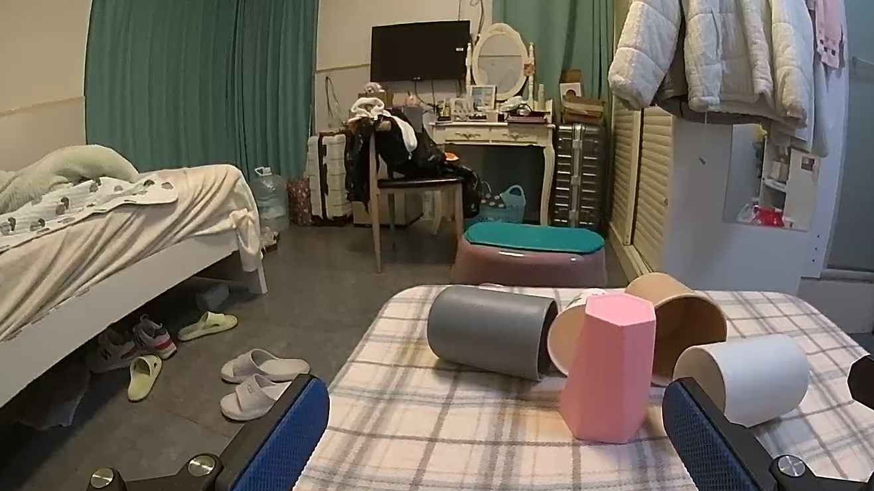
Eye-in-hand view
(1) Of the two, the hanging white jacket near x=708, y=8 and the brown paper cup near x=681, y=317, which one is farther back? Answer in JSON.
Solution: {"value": "hanging white jacket"}
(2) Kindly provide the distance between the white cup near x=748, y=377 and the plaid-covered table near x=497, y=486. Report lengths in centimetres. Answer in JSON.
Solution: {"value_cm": 18.4}
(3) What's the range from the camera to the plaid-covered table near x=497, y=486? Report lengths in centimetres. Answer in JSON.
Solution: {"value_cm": 23.1}
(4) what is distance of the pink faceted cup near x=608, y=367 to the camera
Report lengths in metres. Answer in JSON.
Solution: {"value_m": 0.252}
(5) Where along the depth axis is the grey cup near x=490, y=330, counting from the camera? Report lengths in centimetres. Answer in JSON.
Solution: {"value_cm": 32.7}
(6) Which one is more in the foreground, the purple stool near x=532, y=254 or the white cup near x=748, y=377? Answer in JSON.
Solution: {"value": "white cup"}
